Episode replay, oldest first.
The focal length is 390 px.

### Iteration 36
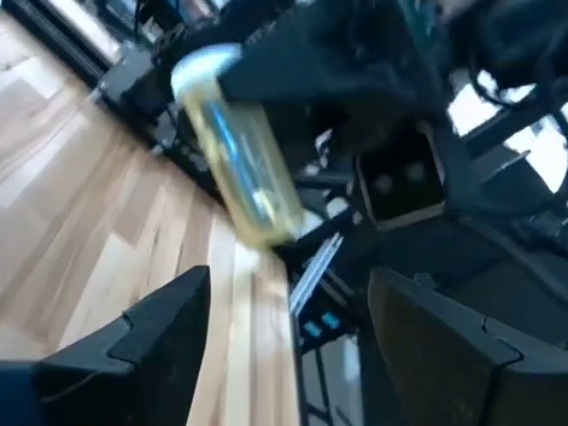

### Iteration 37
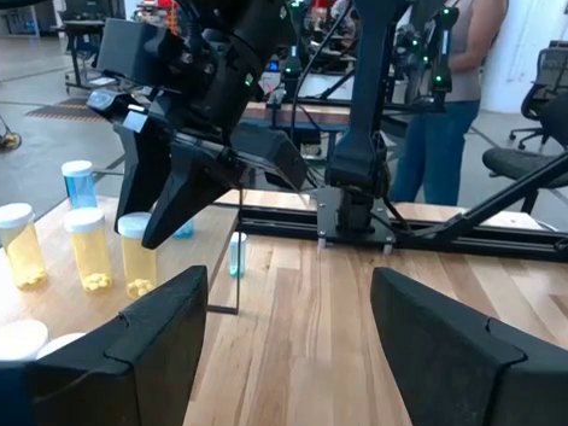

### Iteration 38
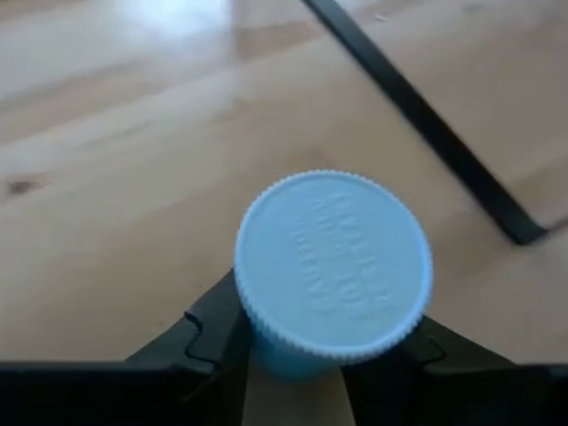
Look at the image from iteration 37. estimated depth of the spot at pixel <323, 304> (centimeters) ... 51.7
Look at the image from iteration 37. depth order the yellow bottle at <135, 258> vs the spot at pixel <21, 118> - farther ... spot at pixel <21, 118>
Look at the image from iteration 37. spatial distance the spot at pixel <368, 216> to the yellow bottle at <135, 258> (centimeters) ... 44.3
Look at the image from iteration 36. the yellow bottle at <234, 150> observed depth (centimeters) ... 14.0
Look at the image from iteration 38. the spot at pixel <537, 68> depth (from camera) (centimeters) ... 15.4
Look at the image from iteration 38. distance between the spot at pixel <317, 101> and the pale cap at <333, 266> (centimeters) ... 8.2
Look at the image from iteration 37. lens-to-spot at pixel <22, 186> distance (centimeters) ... 261.1
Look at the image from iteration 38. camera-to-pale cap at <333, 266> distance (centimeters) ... 6.6
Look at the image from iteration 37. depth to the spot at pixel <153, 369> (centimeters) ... 6.2
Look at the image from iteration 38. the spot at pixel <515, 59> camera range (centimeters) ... 15.5
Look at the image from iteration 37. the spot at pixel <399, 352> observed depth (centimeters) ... 9.2
